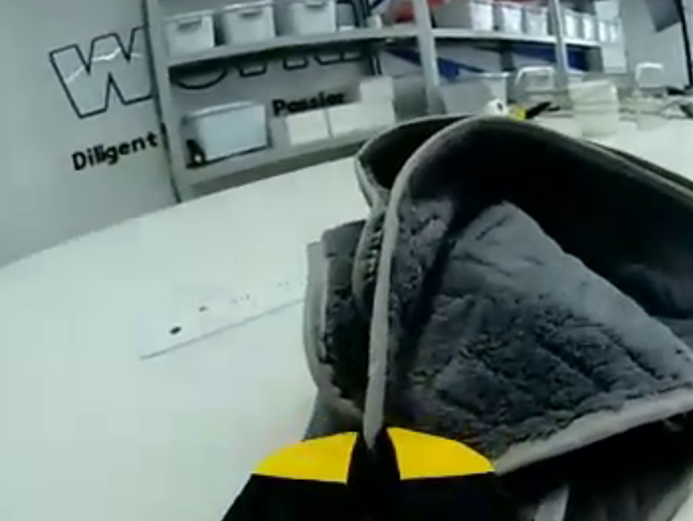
- the spot at (509, 32) depth from viewpoint: 8.5 feet
- deeper object, the spot at (422, 18) vs the spot at (165, 242): the spot at (422, 18)
- the spot at (420, 185) depth (from camera): 0.5 feet
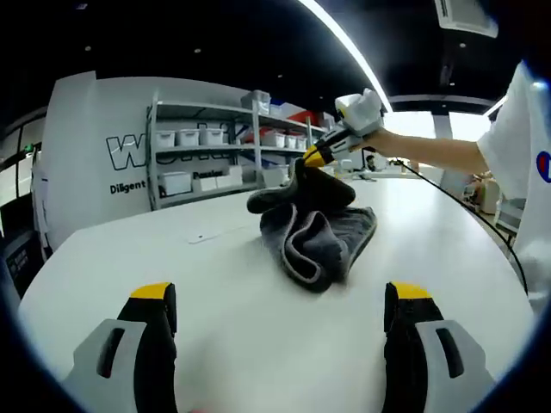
- the spot at (405, 103) depth from viewpoint: 13.0 feet
- deeper object, the spot at (329, 71) vs the spot at (256, 244): the spot at (329, 71)
- the spot at (351, 90) depth (from camera): 11.8 feet
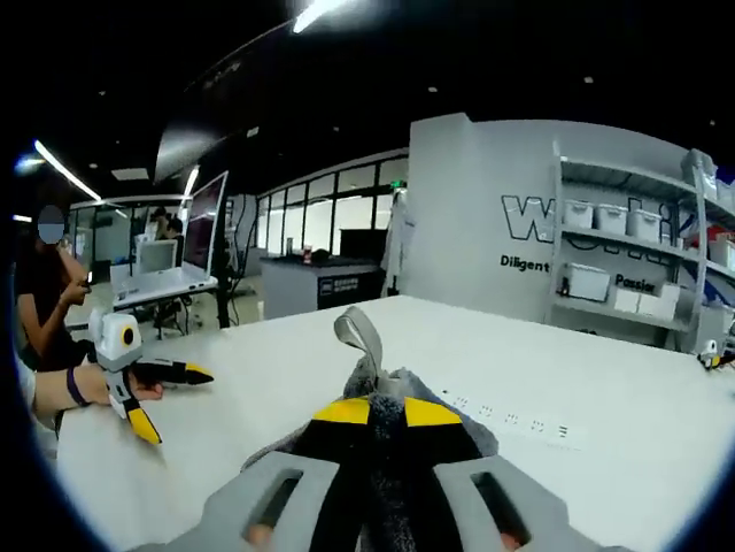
- the spot at (314, 343) depth from viewpoint: 1.7 feet
- deeper object, the spot at (194, 248) vs the spot at (201, 307): the spot at (201, 307)
- the spot at (571, 259) depth (from camera): 6.0 feet
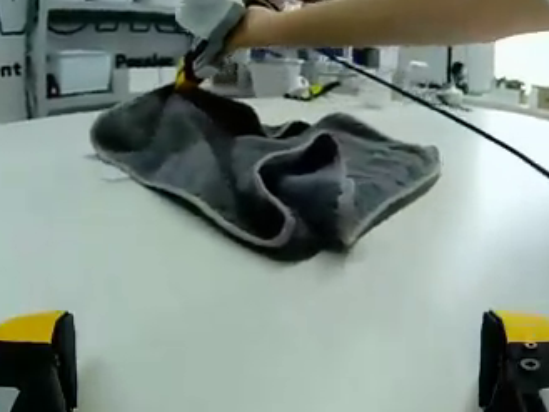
- the spot at (362, 57) depth from viewpoint: 15.2 feet
- deeper object, the spot at (272, 342) vs the spot at (407, 117): the spot at (407, 117)
- the spot at (528, 264) depth (from camera): 0.7 feet
